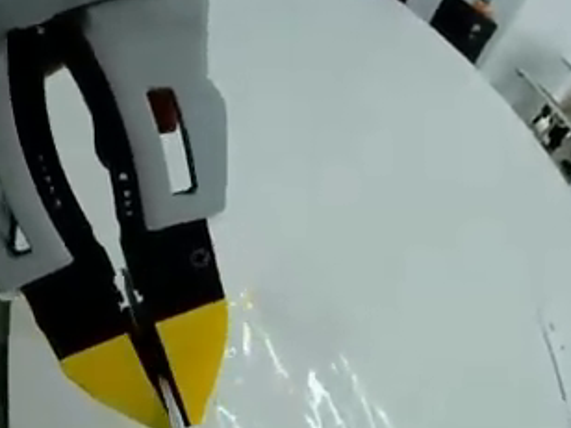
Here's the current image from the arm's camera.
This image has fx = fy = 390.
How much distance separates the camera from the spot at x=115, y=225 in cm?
About 26.8 cm

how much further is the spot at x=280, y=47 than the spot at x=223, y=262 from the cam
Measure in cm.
About 29.8 cm

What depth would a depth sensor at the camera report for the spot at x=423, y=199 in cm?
About 46.0 cm

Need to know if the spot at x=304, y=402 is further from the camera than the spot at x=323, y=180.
No

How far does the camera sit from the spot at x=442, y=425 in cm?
About 27.6 cm

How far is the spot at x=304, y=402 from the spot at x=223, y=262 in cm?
About 11.8 cm

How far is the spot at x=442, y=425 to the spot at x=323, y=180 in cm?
About 25.4 cm

